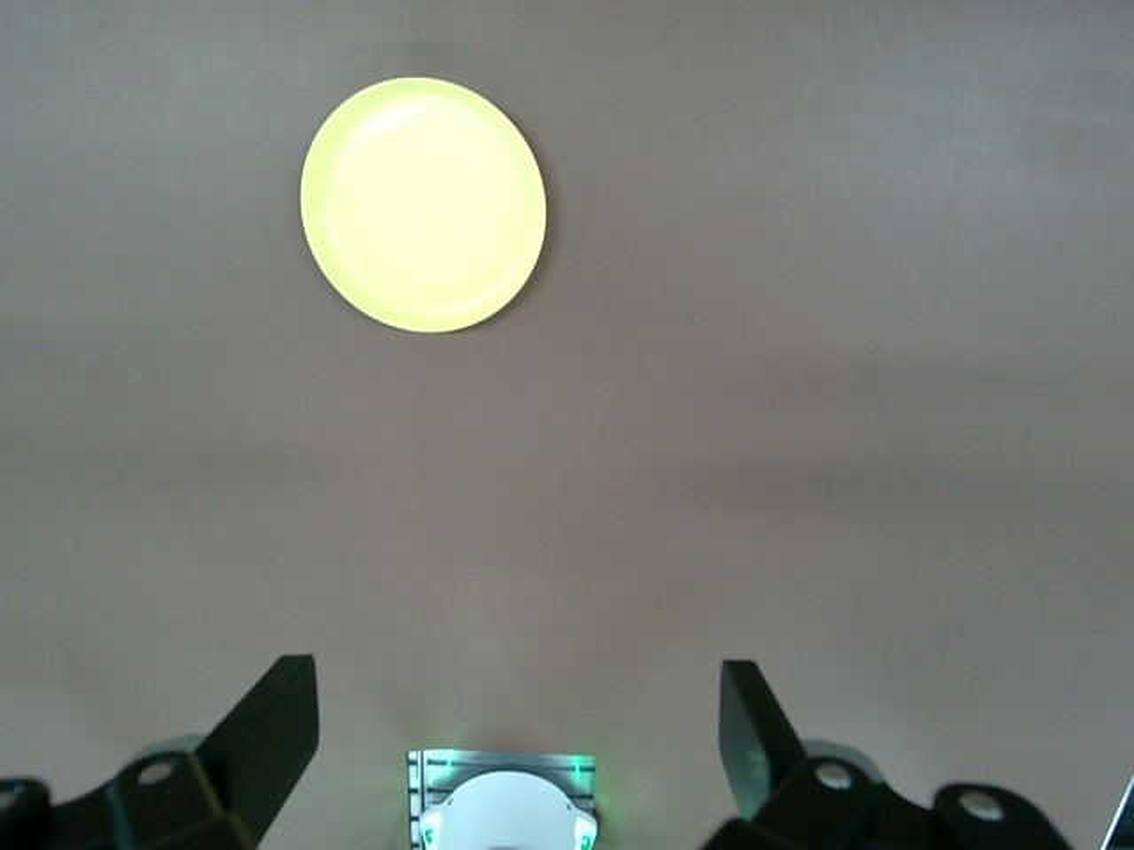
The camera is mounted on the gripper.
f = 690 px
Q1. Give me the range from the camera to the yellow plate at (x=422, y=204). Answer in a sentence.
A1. That's 53.1 cm.

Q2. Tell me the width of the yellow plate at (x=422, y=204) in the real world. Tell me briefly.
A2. Just about 18.5 cm.

